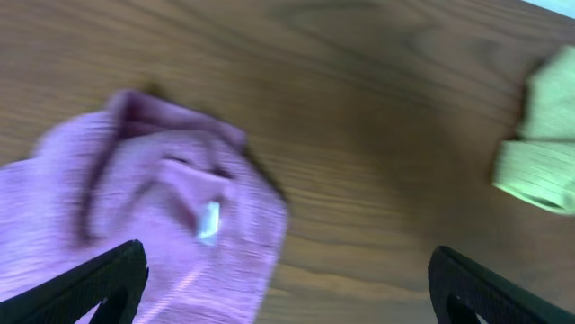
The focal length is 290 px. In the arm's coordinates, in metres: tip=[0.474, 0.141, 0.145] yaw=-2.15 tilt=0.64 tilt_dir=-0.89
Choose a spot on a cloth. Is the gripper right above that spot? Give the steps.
Cloth: pixel (119, 181)
Going straight down, the gripper lands at: (246, 235)
Error right in the picture ~ -0.094 m
Error up in the picture ~ 0.039 m
Picture right, in the arm's axes = (cos(yaw), sin(yaw)) = (cos(-2.15), sin(-2.15)) = (-0.547, -0.837)
Picture up, in the arm's axes = (-sin(yaw), cos(yaw)) = (0.837, -0.547)
Move = error right * picture right + error up * picture up = -0.094 * (-0.547, -0.837) + 0.039 * (0.837, -0.547) = (0.084, 0.057) m
Goal = tip + move = (0.474, 0.141) + (0.084, 0.057) = (0.558, 0.198) m
Distance to move = sqrt(0.084**2 + 0.057**2) = 0.102 m
Lined up (within 0.02 m)? 0.102 >= 0.02, so no
